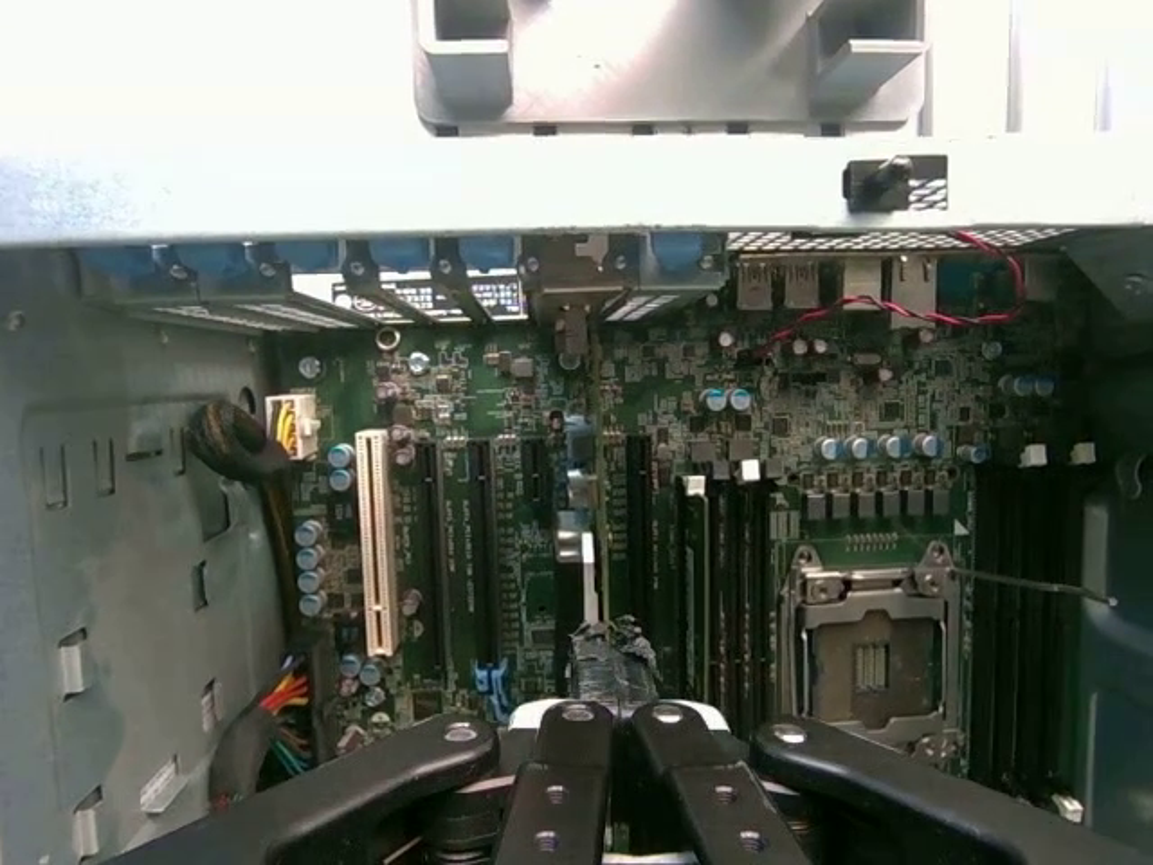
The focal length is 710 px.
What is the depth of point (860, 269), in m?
0.251
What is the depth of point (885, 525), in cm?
28.8
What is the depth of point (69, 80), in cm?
27.2
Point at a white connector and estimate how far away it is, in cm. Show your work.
Pixel: (294, 424)
Edge pixels: (292, 393), (292, 458)
Size in the image = 458 − 393 = 65 px
Physical size ≈ 2.3 cm
Distance = focal length × physical size ÷ size in the image = 710 × 2.3 ÷ 65 = 25.1 cm
